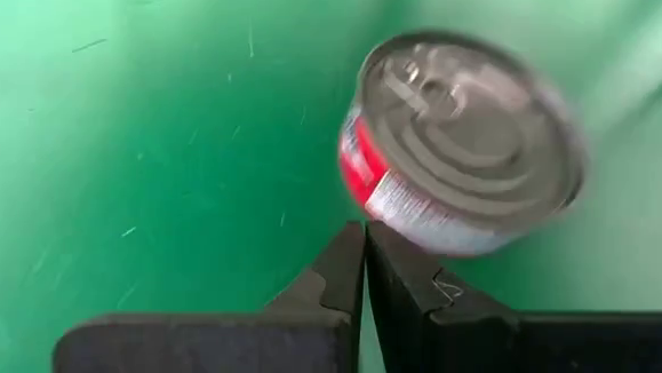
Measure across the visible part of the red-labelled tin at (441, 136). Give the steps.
True span ~ 9.7 cm
Edges: (357, 86), (562, 209)
Apparent span = sqrt((562 - 357)**2 + (209 - 86)**2) = 239 px
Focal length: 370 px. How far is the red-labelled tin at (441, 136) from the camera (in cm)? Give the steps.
Distance = focal length * true span / apparent span = 370 * 9.7 / 239 = 15.0 cm
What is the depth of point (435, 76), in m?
0.164
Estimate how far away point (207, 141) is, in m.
0.139
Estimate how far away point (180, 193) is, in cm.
12.6
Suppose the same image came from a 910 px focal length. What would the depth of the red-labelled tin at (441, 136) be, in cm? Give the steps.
Distance = focal length * true span / apparent span = 910 * 9.7 / 239 = 36.9 cm
